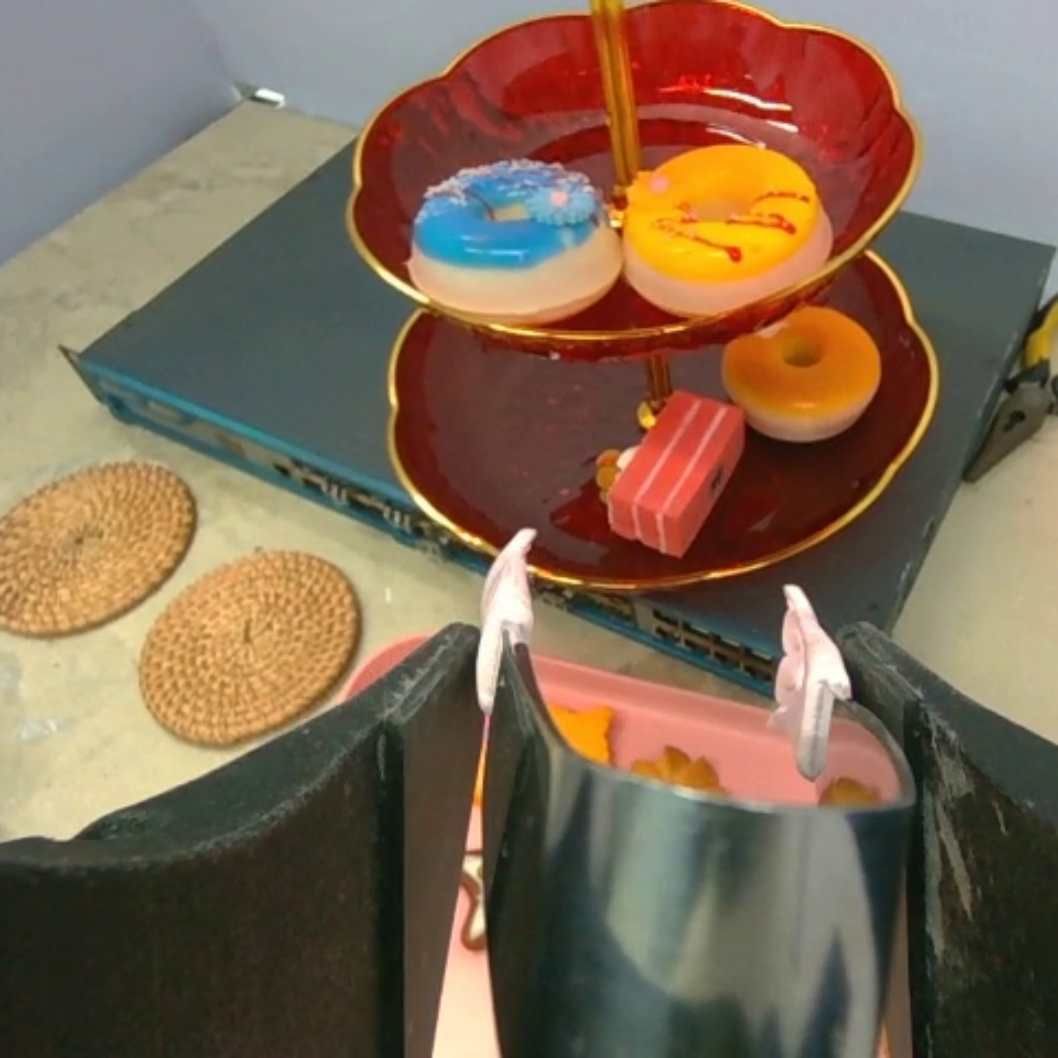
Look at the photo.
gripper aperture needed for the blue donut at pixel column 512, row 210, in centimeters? Roughly 5.9 cm.
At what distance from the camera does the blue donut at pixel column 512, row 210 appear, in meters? It's 0.300 m away.
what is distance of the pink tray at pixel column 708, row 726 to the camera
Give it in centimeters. About 39.2 cm from the camera.
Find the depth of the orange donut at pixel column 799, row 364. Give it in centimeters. The orange donut at pixel column 799, row 364 sits about 40.9 cm away.
